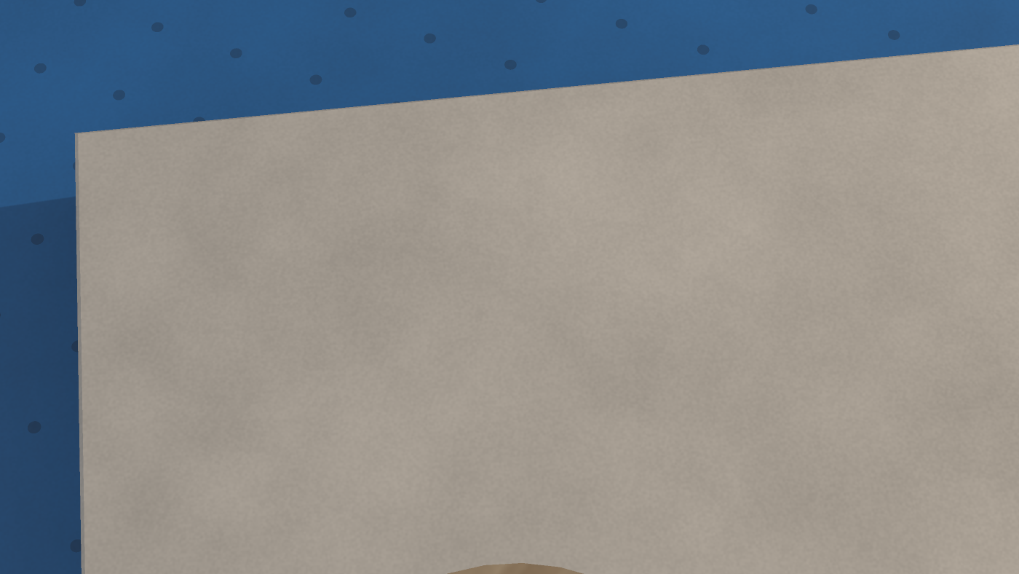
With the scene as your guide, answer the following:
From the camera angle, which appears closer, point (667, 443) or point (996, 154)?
point (667, 443)

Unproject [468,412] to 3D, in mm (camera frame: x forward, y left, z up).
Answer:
(361, 8, -24)

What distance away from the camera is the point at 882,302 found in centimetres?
37.2

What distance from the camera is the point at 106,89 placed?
423mm

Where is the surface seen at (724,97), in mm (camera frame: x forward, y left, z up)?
(394, -44, 39)

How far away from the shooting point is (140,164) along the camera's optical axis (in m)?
0.385

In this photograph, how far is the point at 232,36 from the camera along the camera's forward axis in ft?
1.410

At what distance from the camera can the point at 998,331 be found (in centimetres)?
37.0

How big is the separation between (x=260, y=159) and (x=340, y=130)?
0.017 meters

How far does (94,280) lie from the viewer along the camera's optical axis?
37.3 cm

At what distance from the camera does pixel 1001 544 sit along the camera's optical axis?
350 mm

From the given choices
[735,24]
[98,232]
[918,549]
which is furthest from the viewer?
[735,24]

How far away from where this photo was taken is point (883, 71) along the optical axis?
0.397 m

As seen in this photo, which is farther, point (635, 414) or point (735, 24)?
point (735, 24)

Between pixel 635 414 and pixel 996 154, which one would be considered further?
pixel 996 154

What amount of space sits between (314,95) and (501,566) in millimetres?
300

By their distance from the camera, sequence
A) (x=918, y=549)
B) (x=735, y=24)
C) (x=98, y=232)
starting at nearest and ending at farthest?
(x=918, y=549)
(x=98, y=232)
(x=735, y=24)

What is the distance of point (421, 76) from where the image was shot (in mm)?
425

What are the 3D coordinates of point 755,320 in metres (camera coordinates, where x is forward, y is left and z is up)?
(0.370, -0.048, -0.007)

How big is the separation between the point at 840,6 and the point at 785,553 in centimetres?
14.4

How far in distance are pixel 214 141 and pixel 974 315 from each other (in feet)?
0.508

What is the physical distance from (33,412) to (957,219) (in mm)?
190

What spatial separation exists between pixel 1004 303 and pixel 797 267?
4.0 cm
